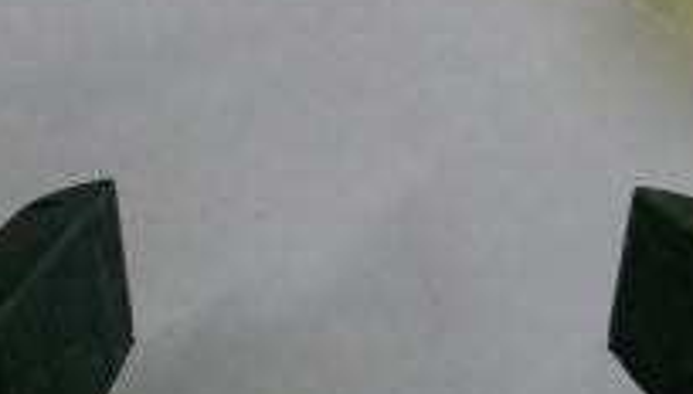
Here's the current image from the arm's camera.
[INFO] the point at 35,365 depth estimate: 0.071 m
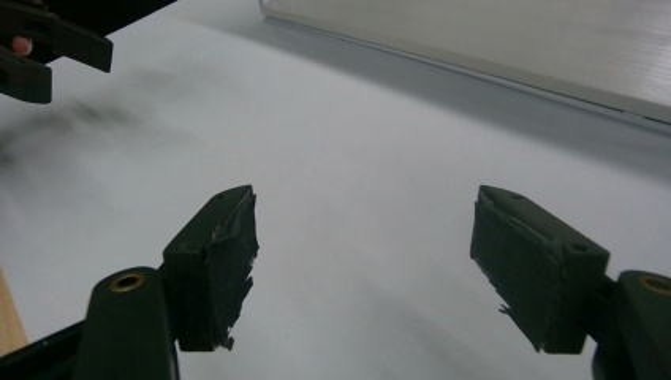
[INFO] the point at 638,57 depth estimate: 0.215 m
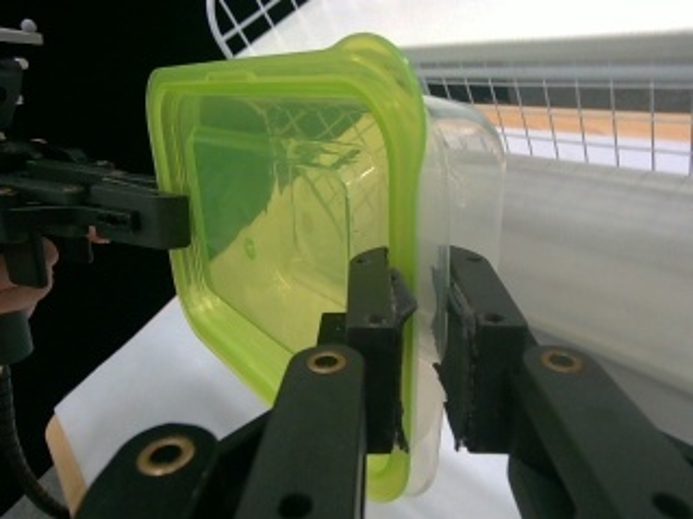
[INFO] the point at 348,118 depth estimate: 0.150 m
